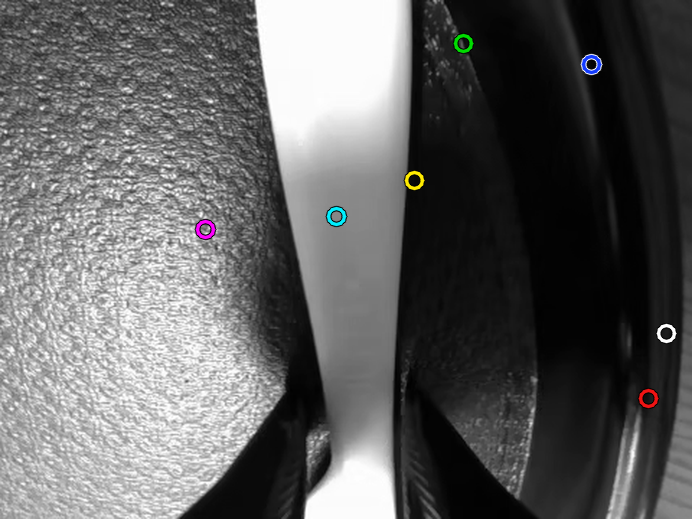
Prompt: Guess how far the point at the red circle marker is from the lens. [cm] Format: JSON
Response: {"answer_cm": 9.6}

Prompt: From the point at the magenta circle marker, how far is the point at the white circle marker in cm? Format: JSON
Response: {"answer_cm": 9.5}

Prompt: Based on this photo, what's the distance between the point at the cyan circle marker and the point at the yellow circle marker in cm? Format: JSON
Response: {"answer_cm": 1.5}

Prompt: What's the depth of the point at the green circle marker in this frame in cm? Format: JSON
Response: {"answer_cm": 7.6}

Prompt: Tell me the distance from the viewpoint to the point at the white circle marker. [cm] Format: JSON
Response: {"answer_cm": 9.5}

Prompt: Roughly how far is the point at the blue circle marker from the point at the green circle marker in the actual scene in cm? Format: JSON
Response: {"answer_cm": 2.2}

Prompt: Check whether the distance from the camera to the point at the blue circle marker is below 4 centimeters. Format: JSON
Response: {"answer": false}

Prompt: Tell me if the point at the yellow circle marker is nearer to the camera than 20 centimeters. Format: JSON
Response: {"answer": true}

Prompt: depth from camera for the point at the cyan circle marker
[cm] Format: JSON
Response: {"answer_cm": 8.5}

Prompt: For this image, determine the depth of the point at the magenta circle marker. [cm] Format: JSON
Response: {"answer_cm": 8.5}

